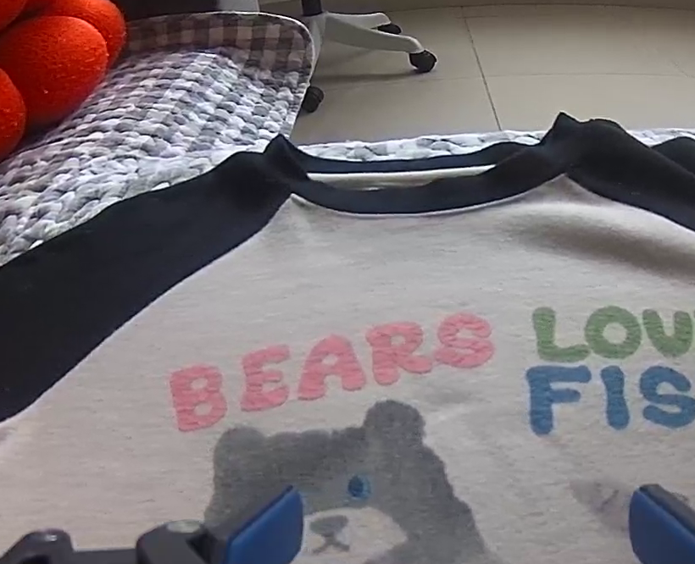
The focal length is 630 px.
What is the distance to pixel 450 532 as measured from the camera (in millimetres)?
161

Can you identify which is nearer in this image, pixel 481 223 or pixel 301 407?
pixel 301 407

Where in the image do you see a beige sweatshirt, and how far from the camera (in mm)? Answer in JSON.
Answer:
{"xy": [488, 291], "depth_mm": 234}

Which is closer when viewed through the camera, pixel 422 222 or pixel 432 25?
pixel 422 222

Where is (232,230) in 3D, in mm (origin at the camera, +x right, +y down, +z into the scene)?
(-53, -24, 287)

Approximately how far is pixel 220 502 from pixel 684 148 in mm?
266

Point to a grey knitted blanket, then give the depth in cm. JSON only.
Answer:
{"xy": [115, 130], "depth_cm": 50.8}

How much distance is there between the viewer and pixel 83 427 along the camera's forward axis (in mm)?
206

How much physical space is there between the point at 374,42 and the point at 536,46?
47.1 cm

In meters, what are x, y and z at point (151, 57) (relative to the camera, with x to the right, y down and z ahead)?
(-0.228, -0.253, 0.664)

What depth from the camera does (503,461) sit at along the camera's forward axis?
0.176 meters

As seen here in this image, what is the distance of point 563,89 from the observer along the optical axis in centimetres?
140.7

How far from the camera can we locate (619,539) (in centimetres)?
14.7

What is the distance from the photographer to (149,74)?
0.611 m

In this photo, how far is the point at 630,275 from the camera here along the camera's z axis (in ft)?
0.749

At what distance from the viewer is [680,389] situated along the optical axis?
182 millimetres

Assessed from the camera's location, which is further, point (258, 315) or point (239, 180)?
point (239, 180)

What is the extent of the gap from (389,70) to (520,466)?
156.0 cm

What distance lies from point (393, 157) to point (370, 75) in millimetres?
1344
